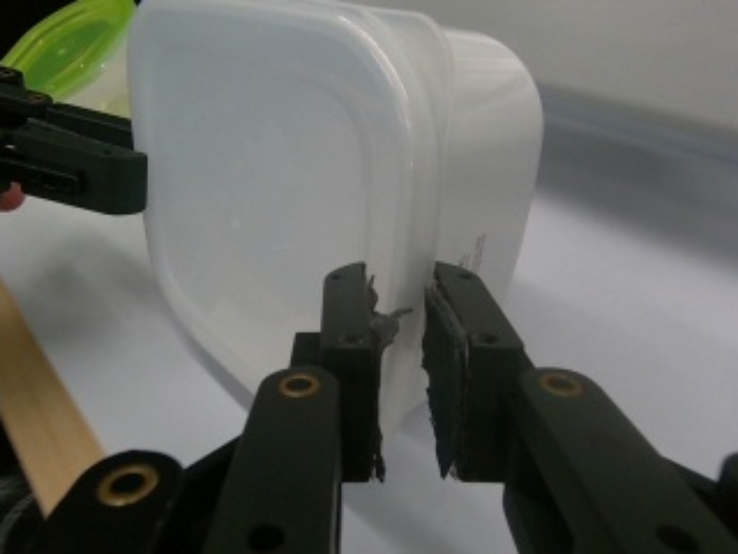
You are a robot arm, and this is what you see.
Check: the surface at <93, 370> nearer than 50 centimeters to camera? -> yep
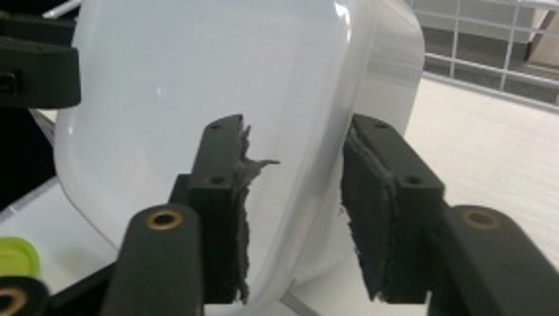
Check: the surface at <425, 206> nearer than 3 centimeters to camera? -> nope
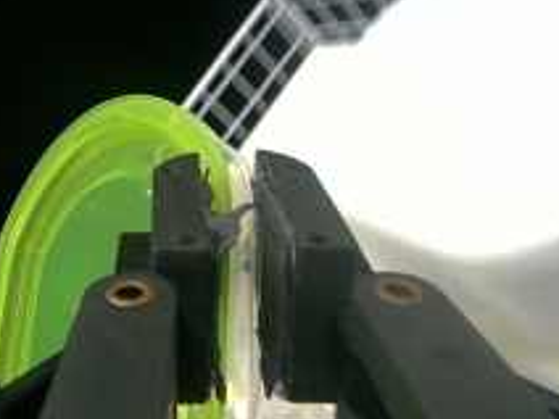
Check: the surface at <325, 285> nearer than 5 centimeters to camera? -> nope
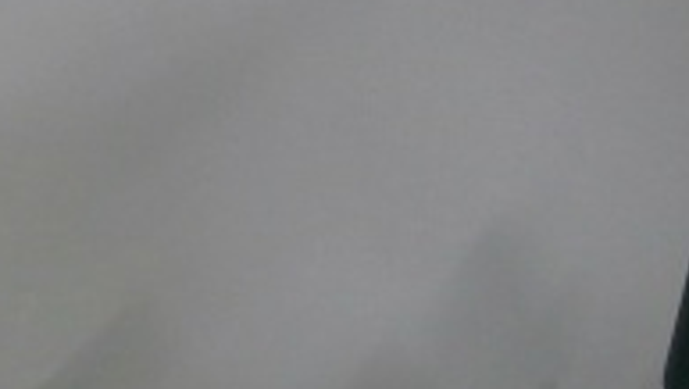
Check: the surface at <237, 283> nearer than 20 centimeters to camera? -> yep
